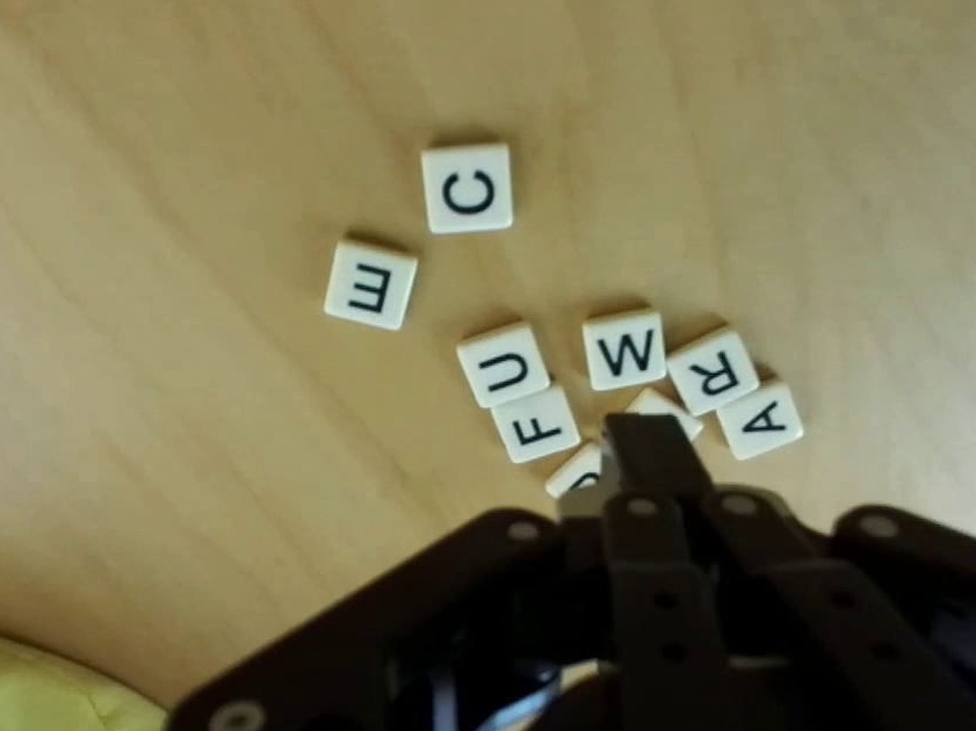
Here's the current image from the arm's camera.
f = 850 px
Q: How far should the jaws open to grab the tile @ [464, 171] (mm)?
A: ~19 mm.
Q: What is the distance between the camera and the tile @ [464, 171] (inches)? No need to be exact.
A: ~7 in.
